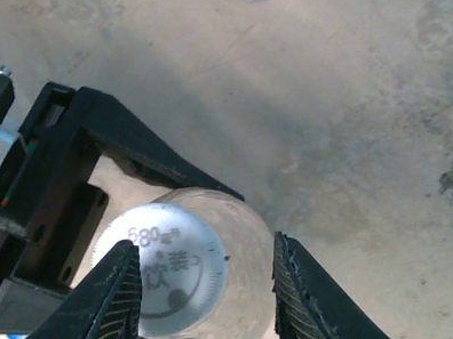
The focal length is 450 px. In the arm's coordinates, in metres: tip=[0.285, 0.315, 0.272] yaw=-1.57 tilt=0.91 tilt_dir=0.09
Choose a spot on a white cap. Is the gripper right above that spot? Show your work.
White cap: at (183, 264)
Going straight down, the gripper lands at: (212, 266)
Gap right in the image: about -0.007 m
Gap up in the image: about 0.000 m
Image right, in the arm's axes = (cos(yaw), sin(yaw)) = (cos(-1.57), sin(-1.57)) = (0.001, -1.000)
Image up, in the arm's axes = (-sin(yaw), cos(yaw)) = (1.000, 0.001)
Move = gap right * image right + gap up * image up = -0.007 * (0.001, -1.000) + 0.000 * (1.000, 0.001) = (0.000, 0.007) m
Target = tip + move = (0.285, 0.315) + (0.000, 0.007) = (0.285, 0.322) m
Distance to move = sqrt(0.000^2 + 0.007^2) = 0.007 m
Lined up (within 0.02 m)? 0.007 < 0.02, so yes
